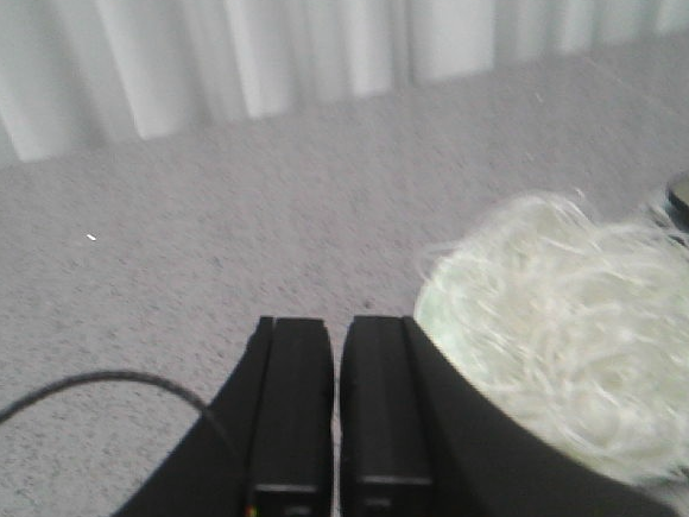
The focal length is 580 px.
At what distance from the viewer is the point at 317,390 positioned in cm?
9.3

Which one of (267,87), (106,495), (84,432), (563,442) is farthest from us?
(267,87)

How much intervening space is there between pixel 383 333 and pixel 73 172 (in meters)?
0.596

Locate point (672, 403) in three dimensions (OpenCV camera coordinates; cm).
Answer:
(15.0, 6.6, 27.4)

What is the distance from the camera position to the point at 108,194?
1.886 feet

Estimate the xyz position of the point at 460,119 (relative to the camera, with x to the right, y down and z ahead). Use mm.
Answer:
(124, -148, 615)

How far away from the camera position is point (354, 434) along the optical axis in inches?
3.36

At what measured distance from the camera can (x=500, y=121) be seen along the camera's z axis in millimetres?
604

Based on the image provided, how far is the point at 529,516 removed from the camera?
0.061 metres

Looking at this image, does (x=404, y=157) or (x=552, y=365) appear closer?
(x=552, y=365)

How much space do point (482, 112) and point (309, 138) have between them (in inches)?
7.46

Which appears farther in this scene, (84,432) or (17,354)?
(17,354)

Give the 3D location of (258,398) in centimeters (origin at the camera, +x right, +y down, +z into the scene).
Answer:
(-1.3, 2.1, 8.8)

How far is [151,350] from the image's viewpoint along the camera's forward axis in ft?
1.334

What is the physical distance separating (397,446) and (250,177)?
1.669 ft

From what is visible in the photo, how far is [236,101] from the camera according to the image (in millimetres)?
680

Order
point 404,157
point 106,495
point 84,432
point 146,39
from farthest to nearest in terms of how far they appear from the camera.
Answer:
1. point 146,39
2. point 404,157
3. point 84,432
4. point 106,495

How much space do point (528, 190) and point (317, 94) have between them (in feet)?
1.012

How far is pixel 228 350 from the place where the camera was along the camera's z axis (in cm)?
39.9

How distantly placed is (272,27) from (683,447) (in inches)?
21.48

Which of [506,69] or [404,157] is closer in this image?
[404,157]

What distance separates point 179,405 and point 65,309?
147 millimetres

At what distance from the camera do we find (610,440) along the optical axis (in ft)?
0.881
